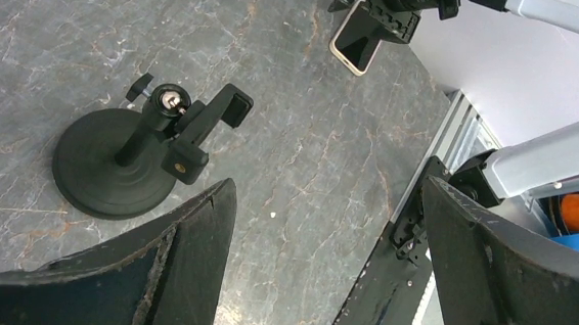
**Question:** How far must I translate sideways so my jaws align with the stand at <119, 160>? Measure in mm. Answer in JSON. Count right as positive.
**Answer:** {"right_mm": -202}

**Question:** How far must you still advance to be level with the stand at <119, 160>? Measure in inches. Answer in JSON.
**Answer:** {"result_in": 5.6}

